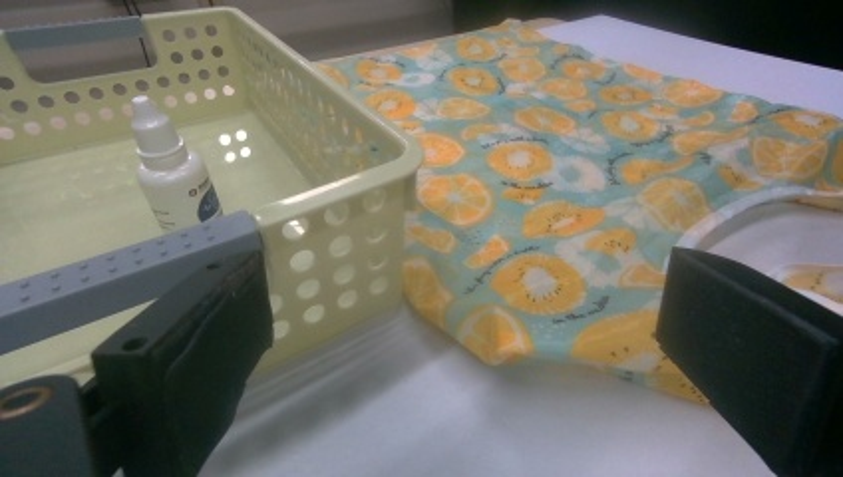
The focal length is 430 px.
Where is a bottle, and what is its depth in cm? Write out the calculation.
Position in the image: (169, 173)
Endpoints: (138, 171), (188, 151)
Size in pixels = √((188 - 138)² + (171 - 151)²) = 54 px
Physical size ≈ 2.3 cm
Depth = focal length × physical size / size in pixels = 430 × 2.3 / 54 = 18.3 cm
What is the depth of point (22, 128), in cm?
29.8
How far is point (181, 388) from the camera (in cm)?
6.2
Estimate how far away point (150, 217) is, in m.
0.258
